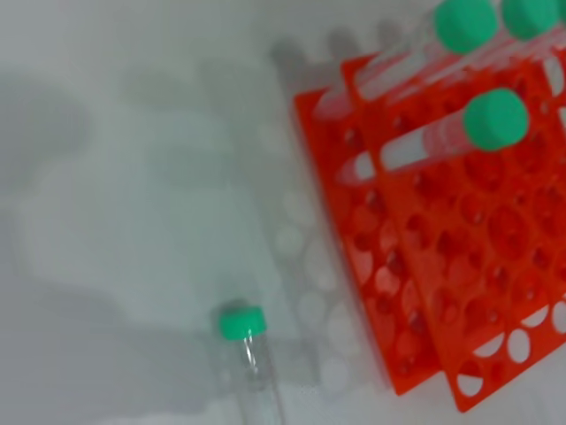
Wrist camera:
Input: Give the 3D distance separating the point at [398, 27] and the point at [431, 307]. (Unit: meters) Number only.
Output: 0.180
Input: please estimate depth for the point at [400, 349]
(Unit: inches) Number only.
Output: 11.7
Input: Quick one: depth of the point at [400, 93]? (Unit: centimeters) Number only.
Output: 24.7
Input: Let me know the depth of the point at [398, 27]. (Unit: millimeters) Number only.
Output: 337
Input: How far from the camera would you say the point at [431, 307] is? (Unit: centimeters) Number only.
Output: 25.4
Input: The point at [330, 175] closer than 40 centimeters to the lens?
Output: Yes
